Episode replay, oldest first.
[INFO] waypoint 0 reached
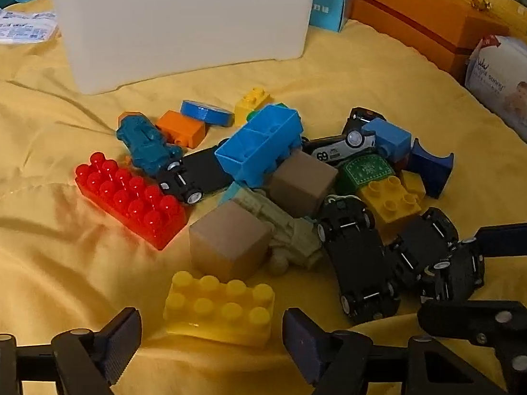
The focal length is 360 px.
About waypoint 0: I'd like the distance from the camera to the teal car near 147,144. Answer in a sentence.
The estimated depth of the teal car near 147,144 from the camera is 22 centimeters.
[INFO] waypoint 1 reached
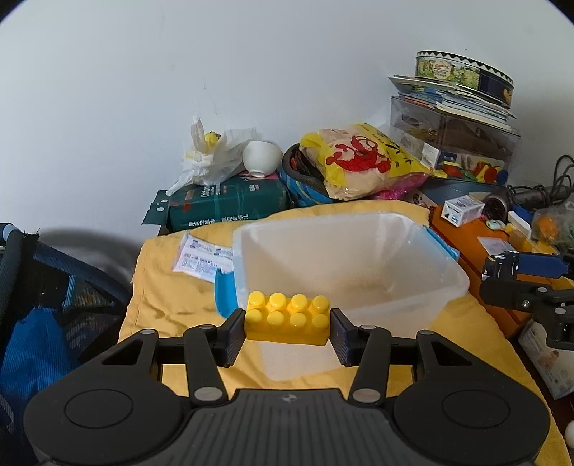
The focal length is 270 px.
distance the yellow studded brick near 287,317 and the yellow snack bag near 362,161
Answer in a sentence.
The distance of the yellow studded brick near 287,317 from the yellow snack bag near 362,161 is about 45 centimeters.
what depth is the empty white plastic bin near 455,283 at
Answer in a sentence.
From the lens, the empty white plastic bin near 455,283 is about 28 centimeters away.
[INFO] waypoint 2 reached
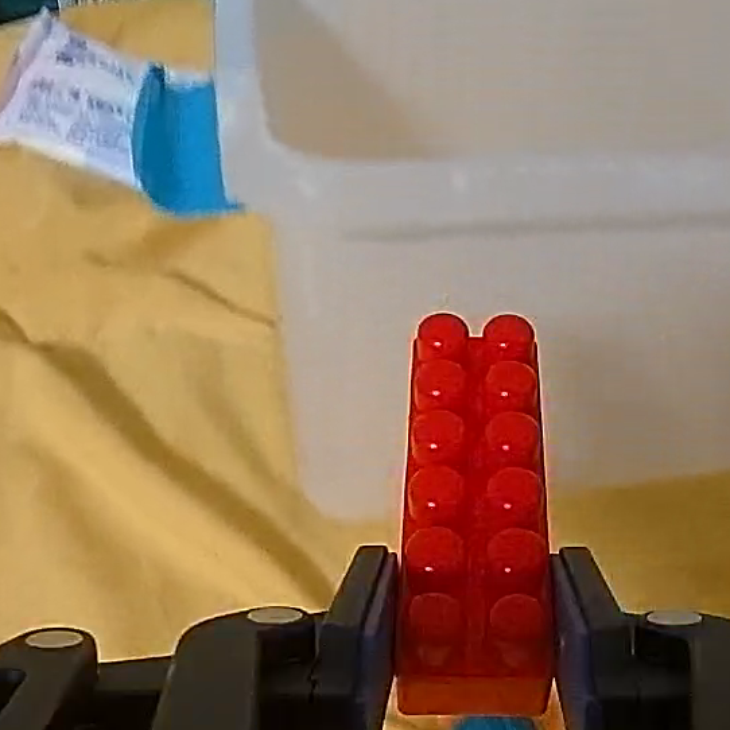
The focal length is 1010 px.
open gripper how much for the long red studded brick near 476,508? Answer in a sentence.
In reality, the long red studded brick near 476,508 is 2 centimeters wide.
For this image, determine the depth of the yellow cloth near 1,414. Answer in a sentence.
Relative to the camera, the yellow cloth near 1,414 sits at a depth of 32 centimeters.
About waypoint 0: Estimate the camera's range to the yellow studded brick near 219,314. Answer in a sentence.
The distance between the lens and the yellow studded brick near 219,314 is 15 centimeters.
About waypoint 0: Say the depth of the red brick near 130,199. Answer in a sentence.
The z-distance from the camera to the red brick near 130,199 is 19 centimeters.
